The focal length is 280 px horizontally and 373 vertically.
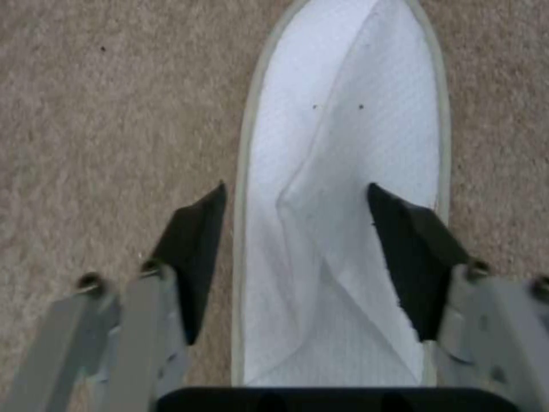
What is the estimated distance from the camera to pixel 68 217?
15.6 cm

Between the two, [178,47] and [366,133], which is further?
[178,47]

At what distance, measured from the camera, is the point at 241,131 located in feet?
0.516

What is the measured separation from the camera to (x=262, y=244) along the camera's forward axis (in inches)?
5.56

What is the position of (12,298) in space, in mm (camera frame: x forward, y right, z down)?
(149, -144, 38)

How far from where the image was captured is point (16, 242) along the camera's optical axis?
0.156 meters

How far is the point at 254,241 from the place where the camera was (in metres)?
0.144

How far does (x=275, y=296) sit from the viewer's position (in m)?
0.135

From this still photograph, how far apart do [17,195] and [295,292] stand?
6.72 inches

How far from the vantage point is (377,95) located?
0.140m

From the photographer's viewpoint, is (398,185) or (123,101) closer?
(398,185)

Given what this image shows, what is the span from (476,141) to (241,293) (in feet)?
0.453

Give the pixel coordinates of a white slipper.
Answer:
(343, 189)

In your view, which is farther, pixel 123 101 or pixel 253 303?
pixel 123 101

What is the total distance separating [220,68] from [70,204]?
0.349 feet

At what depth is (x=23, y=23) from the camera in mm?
191

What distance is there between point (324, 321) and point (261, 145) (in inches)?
3.02

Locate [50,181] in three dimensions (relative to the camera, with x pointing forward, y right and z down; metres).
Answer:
(0.162, -0.135, -0.011)
